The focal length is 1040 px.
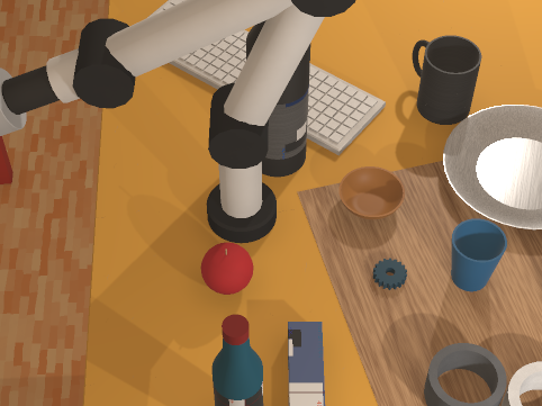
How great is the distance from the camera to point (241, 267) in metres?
1.394

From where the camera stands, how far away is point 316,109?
1.637 meters

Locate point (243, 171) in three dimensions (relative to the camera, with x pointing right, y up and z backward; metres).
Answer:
(-0.037, 0.042, -1.398)

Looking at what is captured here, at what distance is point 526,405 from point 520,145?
1.470 feet

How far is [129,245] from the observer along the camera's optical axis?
4.884 ft

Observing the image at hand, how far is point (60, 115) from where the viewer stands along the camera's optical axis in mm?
2898

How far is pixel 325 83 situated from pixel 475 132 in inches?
9.86

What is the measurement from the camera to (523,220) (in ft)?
4.910

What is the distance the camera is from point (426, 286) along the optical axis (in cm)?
144.4

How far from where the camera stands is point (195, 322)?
1407 mm

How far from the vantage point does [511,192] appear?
1.545 meters

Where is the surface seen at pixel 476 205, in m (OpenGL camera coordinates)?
(0.298, -0.003, -1.509)

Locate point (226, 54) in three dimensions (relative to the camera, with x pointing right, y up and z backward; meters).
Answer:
(-0.073, 0.243, -1.714)

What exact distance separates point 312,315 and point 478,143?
1.328 ft

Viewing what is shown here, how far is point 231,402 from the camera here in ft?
3.966
